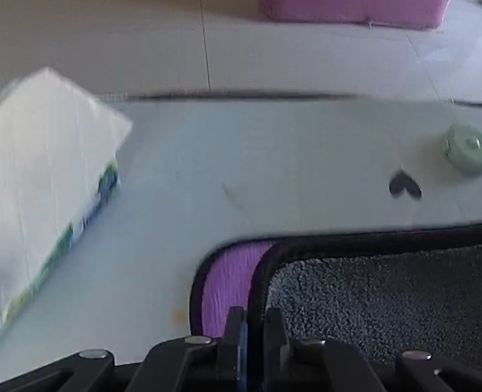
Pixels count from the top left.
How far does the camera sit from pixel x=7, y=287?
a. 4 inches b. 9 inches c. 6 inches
b
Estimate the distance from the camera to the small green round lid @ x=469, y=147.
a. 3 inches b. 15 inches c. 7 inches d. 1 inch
b
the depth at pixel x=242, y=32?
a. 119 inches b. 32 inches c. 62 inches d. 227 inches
c
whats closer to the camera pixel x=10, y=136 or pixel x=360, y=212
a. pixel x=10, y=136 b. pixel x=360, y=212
a
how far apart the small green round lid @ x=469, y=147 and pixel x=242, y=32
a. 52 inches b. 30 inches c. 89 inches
a
